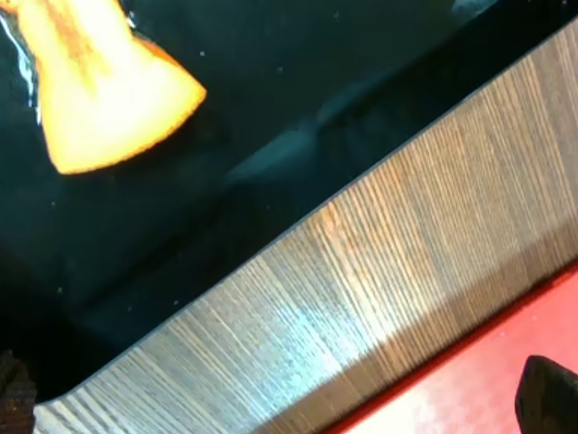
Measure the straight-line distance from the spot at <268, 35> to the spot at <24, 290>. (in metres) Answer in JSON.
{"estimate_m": 0.136}

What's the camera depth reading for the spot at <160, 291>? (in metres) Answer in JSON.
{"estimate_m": 0.183}

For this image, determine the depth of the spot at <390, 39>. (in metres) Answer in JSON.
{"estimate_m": 0.202}

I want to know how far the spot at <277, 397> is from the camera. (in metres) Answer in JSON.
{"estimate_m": 0.251}

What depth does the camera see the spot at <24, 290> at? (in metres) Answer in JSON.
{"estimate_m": 0.187}

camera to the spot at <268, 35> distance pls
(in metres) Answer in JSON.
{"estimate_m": 0.186}

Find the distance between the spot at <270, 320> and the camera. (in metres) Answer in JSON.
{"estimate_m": 0.233}

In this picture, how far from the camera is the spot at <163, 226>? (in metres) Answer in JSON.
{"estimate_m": 0.196}

